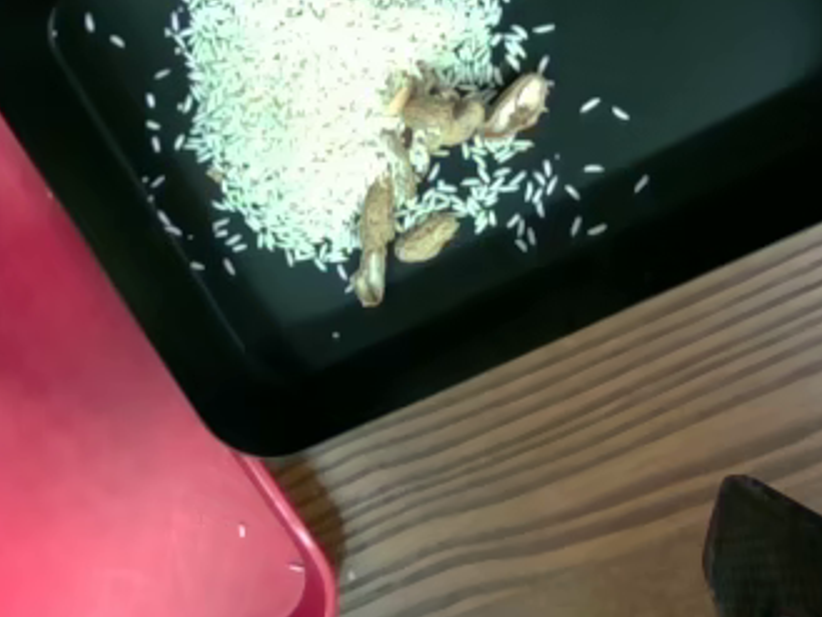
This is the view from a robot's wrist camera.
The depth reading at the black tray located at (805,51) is 261 mm.
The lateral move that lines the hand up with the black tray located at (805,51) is 157 mm right.
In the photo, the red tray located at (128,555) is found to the left of the gripper.
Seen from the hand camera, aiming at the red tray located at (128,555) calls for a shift down.
